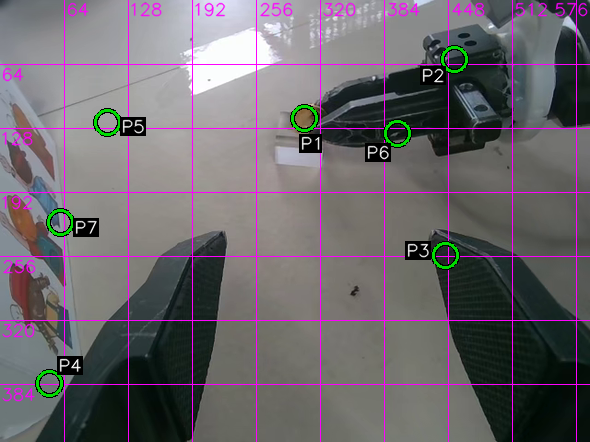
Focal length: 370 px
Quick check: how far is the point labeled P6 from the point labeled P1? 54 millimeters
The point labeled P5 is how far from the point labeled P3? 242 millimeters
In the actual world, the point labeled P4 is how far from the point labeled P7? 95 millimeters
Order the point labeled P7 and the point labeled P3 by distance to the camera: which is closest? the point labeled P3
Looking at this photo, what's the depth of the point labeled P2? 170 millimeters
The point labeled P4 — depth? 128 millimeters
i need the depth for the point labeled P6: 192 millimeters
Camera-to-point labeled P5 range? 249 millimeters
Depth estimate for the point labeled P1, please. 212 millimeters
